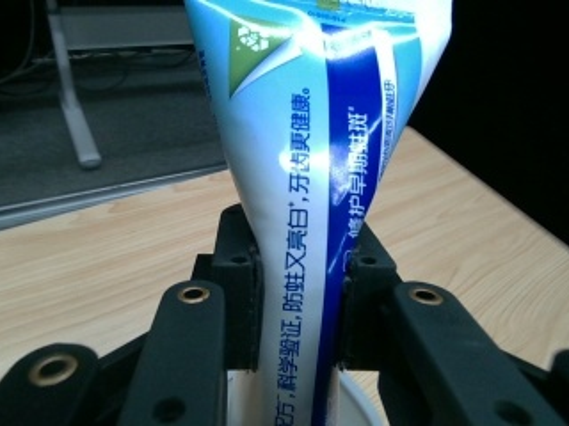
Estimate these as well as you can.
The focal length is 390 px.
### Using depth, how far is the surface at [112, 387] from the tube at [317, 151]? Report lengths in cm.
About 5.6 centimetres apart.

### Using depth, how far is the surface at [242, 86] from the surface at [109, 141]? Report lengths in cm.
About 147.3 centimetres apart.

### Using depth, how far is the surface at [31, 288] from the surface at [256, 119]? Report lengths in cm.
About 32.7 centimetres apart.

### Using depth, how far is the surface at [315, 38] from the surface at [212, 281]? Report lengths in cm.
About 5.2 centimetres apart.

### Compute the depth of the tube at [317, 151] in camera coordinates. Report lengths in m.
That's 0.076 metres.

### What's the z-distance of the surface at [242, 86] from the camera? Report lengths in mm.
74 millimetres or so.

